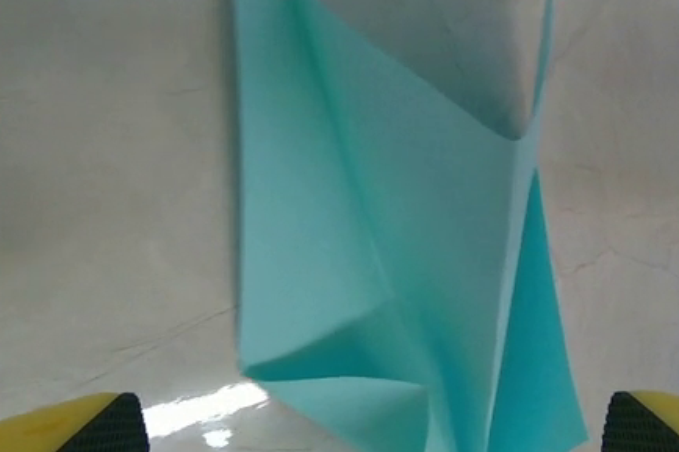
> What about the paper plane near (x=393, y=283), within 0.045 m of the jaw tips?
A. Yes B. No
B
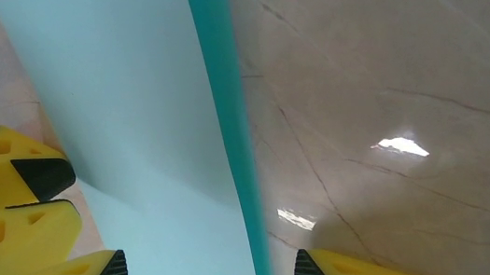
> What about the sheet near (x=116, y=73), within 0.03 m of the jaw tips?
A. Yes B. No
B
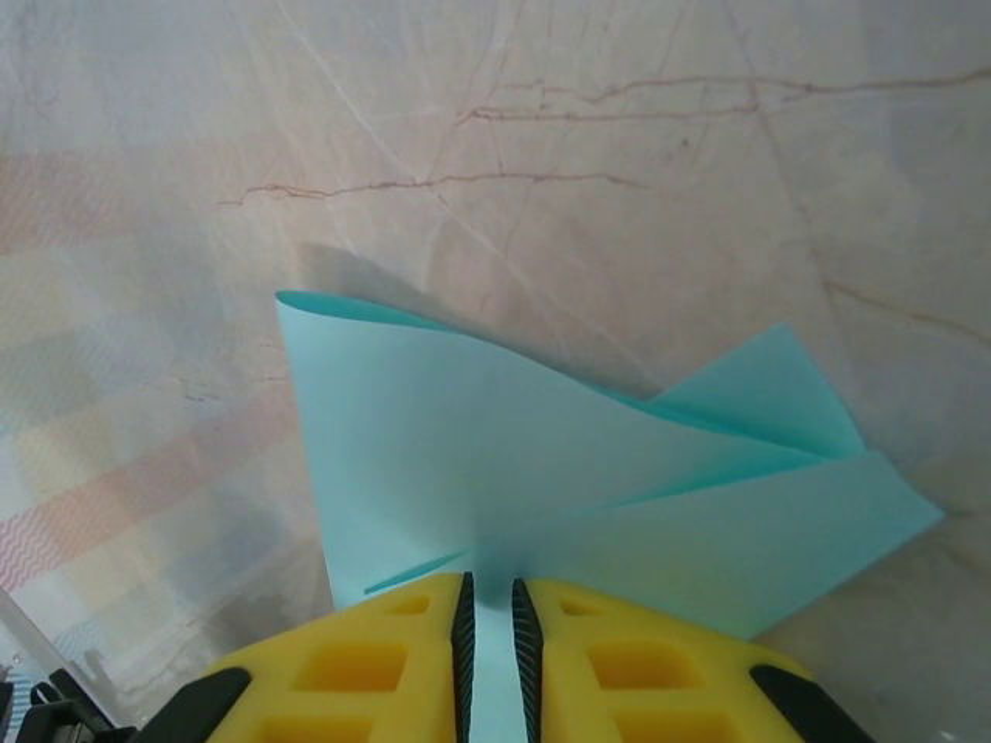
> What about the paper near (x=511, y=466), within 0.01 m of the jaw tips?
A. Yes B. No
B
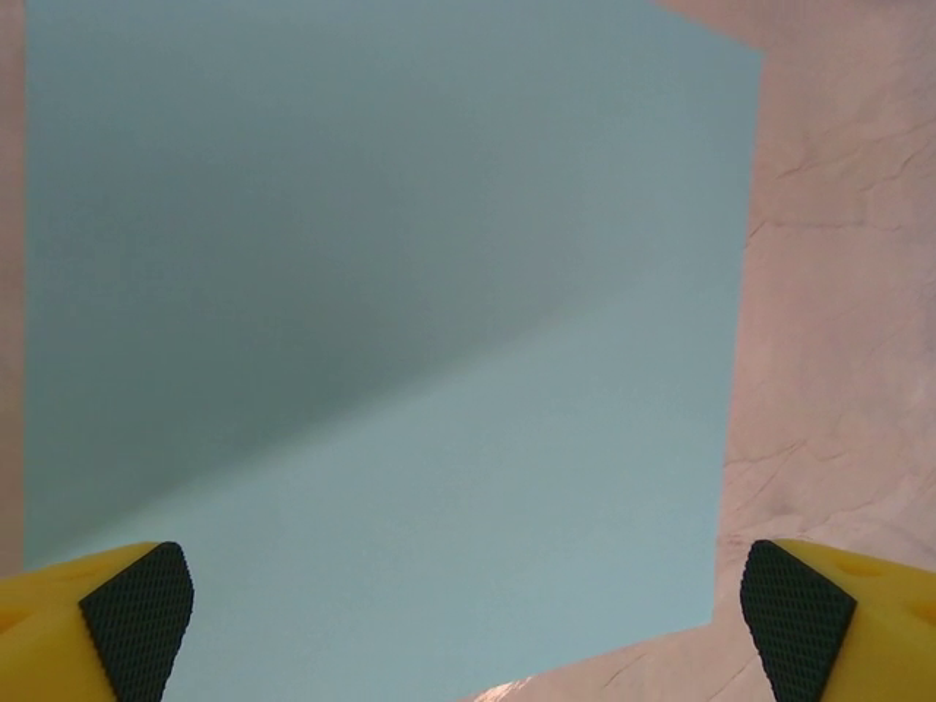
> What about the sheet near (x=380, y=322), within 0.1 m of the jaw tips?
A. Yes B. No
A
